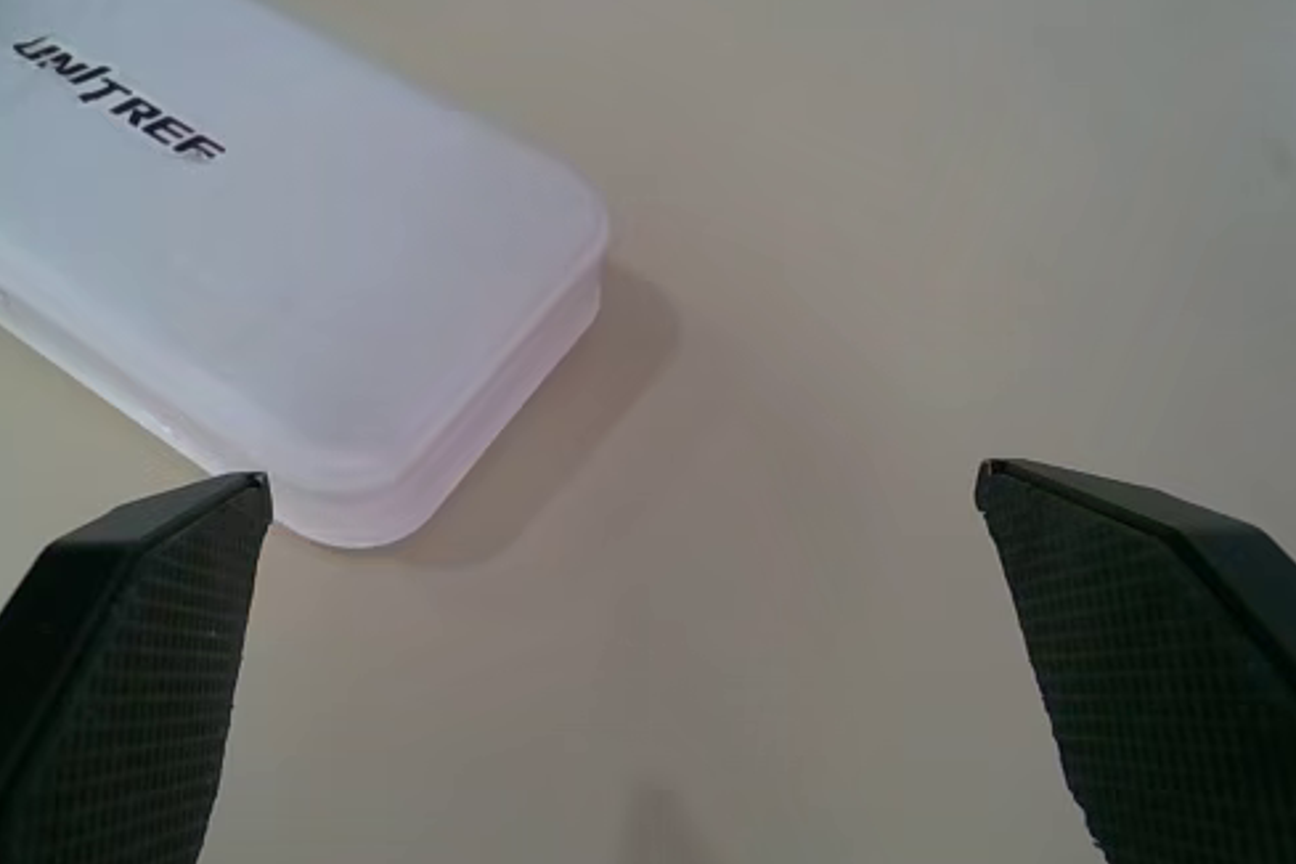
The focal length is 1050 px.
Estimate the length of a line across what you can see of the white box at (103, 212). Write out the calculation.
Actual size: about 7.8 cm
Edges: (17, 336), (251, 2)
Apparent size = sqrt((251 - 17)^2 + (336 - 2)^2) = 408 px
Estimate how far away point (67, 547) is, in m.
0.074
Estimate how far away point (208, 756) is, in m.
0.085
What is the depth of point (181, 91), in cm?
18.9
